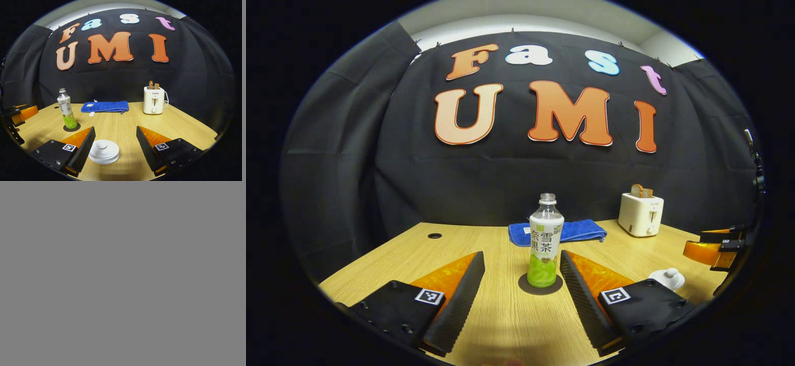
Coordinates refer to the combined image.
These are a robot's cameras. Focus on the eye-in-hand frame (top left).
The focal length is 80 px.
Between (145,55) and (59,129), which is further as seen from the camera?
(145,55)

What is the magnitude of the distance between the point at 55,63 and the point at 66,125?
71.0cm

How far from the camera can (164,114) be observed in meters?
0.424

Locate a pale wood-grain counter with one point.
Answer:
[179, 125]

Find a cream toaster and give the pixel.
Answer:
(153, 100)

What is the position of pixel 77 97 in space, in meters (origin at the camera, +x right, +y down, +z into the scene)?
(-0.407, 0.076, 0.681)

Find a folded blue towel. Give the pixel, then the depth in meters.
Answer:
[105,106], 0.538 meters

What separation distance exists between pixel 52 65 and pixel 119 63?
0.700 meters

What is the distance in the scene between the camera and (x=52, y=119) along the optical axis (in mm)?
330

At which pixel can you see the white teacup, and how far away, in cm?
(104, 151), 13.1 cm

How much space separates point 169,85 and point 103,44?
699 millimetres

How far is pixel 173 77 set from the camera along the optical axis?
60.2 cm

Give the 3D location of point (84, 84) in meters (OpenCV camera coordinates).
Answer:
(-0.318, -0.058, 0.654)

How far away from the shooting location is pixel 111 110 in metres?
0.517

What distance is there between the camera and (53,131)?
221 mm

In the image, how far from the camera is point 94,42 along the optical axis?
55.5 centimetres

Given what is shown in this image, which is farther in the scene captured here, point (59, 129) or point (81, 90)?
point (81, 90)

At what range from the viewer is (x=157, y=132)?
10.51 inches

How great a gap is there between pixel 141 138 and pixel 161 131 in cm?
23.5

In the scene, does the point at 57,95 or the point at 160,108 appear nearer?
the point at 160,108

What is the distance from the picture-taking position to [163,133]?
25.0cm
